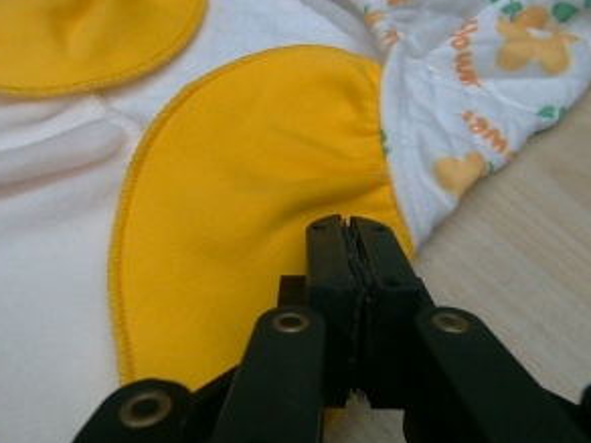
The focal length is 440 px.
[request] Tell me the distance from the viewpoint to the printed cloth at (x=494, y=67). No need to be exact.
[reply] About 143 mm.
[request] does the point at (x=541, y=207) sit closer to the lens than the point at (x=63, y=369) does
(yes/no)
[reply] No
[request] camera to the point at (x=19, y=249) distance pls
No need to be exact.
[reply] I'd estimate 118 mm.
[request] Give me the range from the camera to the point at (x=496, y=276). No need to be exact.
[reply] It's roughly 117 mm from the lens.
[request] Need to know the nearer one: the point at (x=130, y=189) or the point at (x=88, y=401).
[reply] It's the point at (x=88, y=401).
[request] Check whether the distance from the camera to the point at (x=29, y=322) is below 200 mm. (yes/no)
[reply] Yes
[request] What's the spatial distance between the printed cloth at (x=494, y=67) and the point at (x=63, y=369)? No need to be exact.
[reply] Roughly 153 mm in a straight line.
